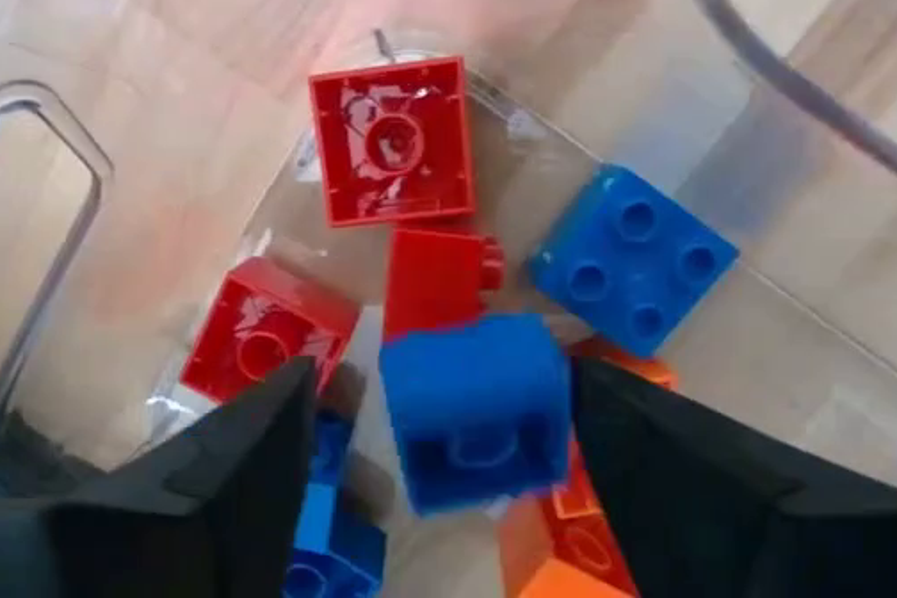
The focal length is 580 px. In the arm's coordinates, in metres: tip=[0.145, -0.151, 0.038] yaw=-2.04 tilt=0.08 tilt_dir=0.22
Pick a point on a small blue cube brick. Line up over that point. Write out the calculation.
Small blue cube brick: at (474, 408)
Where the gripper would land: (437, 383)
Error right in the picture ≈ 0.006 m
Error up in the picture ≈ 0.001 m
Picture right, in the arm's axes = (cos(yaw), sin(yaw)) = (cos(-2.04), sin(-2.04)) = (-0.452, -0.892)
Picture up, in the arm's axes = (-sin(yaw), cos(yaw)) = (0.892, -0.452)
Move = error right × picture right + error up × picture up = 0.006 × (-0.452, -0.892) + 0.001 × (0.892, -0.452) = (-0.002, -0.006) m
New position = tip + move = (0.145, -0.151) + (-0.002, -0.006) = (0.143, -0.157) m
Length of the move = √((-0.002)² + (-0.006)²) = 0.006 m
Lined up before the move (within 0.02 m)? 0.006 < 0.02, so yes
